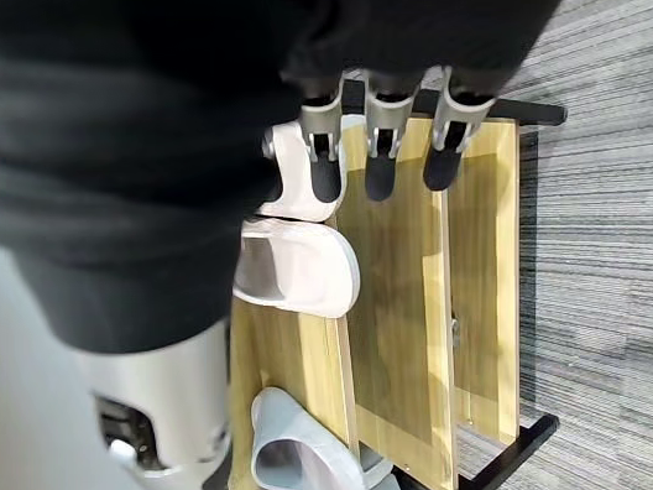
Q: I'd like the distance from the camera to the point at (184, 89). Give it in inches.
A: 1.8 inches
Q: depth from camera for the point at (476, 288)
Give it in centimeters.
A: 65.4 centimeters
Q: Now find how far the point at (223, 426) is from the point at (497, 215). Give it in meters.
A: 0.621 meters
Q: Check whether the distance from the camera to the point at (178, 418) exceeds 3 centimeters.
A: yes
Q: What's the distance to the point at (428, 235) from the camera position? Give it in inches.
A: 20.0 inches
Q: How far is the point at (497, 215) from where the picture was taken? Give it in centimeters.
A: 61.8 centimeters
